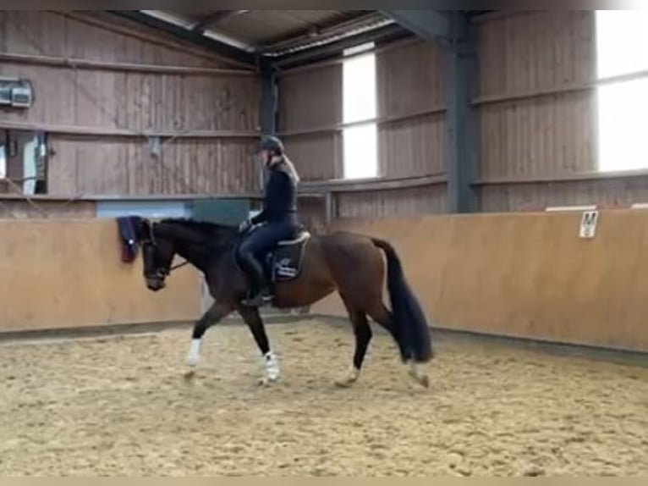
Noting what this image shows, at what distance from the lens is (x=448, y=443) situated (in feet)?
12.0

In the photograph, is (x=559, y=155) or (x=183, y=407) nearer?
(x=183, y=407)

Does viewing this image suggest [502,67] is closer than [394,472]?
No

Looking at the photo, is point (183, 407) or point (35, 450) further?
point (183, 407)

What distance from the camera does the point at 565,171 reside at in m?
8.70

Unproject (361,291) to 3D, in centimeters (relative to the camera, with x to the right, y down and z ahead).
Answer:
(25, 32, 524)

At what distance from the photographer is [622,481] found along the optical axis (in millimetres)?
1306

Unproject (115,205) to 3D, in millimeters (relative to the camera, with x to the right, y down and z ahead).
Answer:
(-3097, -559, 11859)

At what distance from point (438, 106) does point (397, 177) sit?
120 cm

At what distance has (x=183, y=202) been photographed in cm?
1229

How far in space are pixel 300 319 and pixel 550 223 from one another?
12.3ft

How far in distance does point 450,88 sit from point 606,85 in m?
2.02

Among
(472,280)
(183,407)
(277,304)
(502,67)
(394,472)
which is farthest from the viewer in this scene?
(502,67)

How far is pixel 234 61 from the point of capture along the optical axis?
1277cm

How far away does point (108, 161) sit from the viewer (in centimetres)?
1190

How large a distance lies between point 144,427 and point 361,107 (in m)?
8.22

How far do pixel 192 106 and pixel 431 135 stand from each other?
408 centimetres

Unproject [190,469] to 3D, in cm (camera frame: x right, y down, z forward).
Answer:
(-54, 91, 323)

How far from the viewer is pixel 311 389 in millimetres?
5172

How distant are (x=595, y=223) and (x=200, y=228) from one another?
3.32 meters

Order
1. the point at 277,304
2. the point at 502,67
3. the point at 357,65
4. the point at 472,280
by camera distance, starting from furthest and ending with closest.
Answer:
the point at 357,65, the point at 502,67, the point at 472,280, the point at 277,304

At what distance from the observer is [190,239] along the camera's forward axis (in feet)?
18.2

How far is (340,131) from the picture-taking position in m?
11.9
